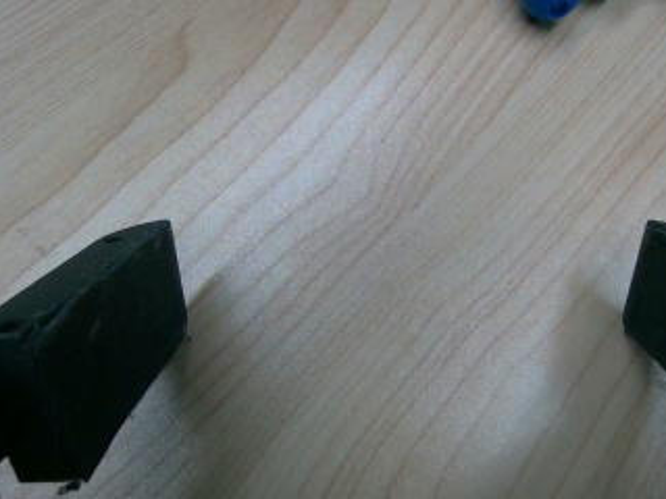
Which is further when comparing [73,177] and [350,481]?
[73,177]

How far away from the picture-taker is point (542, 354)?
89 mm

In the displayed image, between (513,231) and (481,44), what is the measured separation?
5.7 centimetres

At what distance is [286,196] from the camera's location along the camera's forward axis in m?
0.108

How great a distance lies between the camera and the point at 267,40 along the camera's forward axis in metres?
0.126

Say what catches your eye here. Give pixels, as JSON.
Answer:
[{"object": "blue cap", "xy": [548, 9]}]

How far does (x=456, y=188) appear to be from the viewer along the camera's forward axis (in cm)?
10.5

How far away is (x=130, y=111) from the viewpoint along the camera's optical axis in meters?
0.120

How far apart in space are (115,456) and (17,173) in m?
0.072

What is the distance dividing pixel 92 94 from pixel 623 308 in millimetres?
139

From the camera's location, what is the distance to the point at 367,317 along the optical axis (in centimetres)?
9.5

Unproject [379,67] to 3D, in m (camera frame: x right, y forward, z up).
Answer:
(0.013, 0.120, 0.049)

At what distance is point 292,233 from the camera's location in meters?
0.104

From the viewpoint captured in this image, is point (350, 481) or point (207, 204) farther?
point (207, 204)

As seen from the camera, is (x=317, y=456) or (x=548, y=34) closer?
(x=317, y=456)

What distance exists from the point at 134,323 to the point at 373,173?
6.1 cm

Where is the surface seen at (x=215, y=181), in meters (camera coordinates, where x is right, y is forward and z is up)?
(-0.028, 0.110, 0.016)

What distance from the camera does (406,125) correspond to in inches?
4.44
